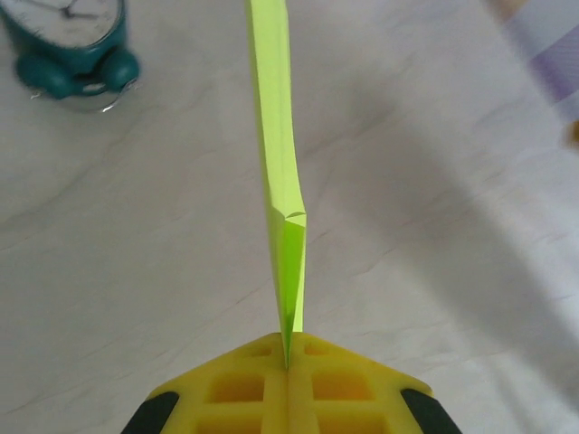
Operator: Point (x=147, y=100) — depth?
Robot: 0.305 m.
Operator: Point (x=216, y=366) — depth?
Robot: 0.073 m.
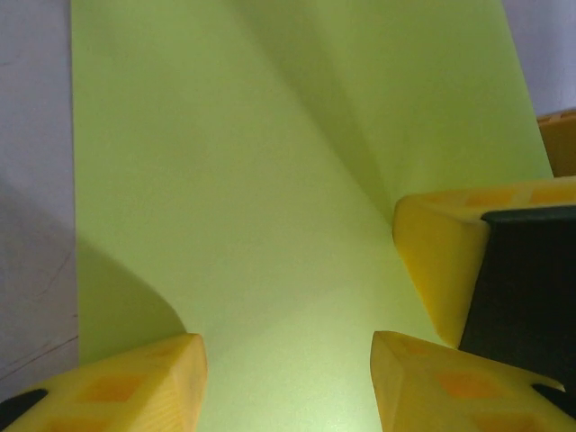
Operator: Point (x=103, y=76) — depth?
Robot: 0.073 m.
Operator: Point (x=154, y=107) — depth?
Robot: 0.079 m.
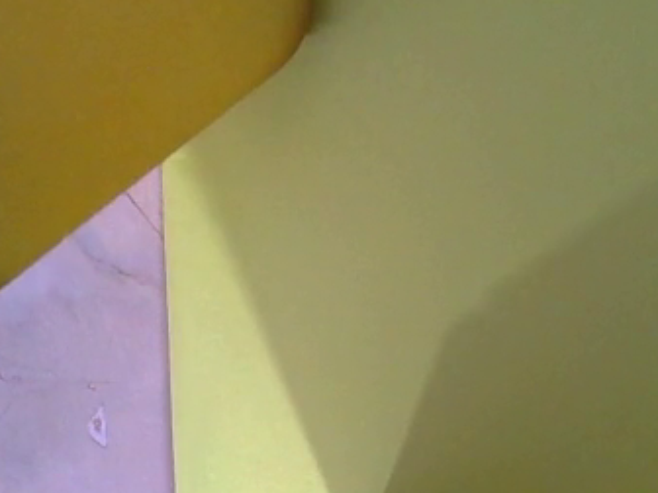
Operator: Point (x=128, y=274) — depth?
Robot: 0.113 m.
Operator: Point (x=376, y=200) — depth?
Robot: 0.075 m.
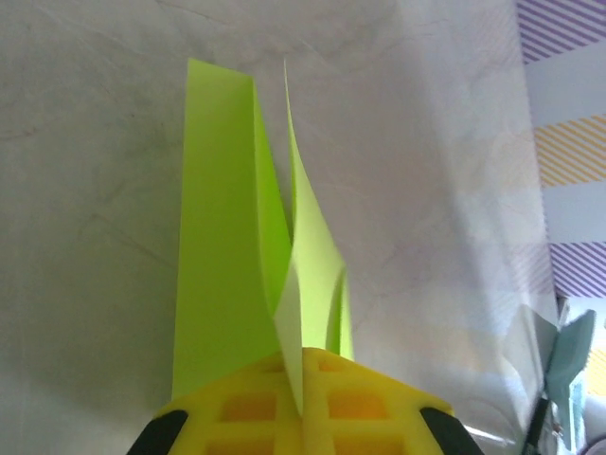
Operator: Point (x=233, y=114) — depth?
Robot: 0.123 m.
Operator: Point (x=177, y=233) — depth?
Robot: 0.111 m.
